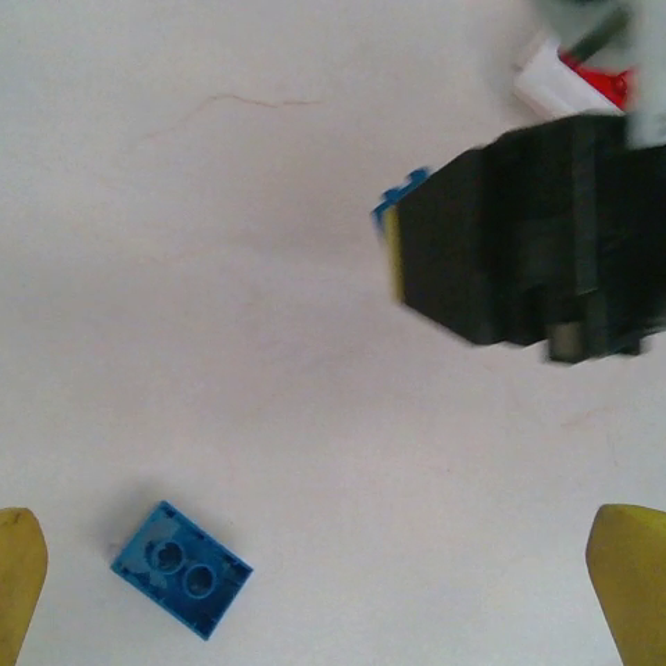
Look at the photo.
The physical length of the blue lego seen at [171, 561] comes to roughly 4.7 cm.
